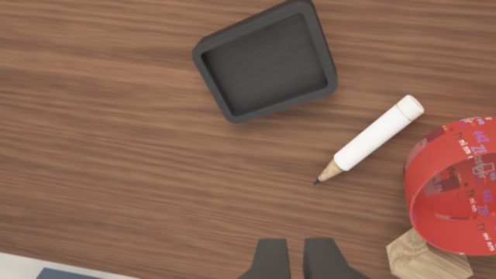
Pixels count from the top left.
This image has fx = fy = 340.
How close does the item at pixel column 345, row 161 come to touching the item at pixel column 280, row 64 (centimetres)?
~3.7 cm
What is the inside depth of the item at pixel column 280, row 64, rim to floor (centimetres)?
~0.8 cm
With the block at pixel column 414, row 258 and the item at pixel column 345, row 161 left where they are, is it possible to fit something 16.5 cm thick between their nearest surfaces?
no
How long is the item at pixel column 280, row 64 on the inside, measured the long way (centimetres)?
~6.5 cm
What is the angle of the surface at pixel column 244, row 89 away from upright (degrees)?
~90°
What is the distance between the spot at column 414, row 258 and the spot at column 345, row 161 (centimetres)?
~9.9 cm
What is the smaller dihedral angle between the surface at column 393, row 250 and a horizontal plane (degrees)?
~90°
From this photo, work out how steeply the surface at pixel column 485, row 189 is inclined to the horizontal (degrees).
~0°
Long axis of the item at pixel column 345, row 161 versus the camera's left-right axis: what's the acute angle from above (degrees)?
~55°
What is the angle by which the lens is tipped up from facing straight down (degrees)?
~36°
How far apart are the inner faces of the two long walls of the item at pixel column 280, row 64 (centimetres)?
~4.7 cm
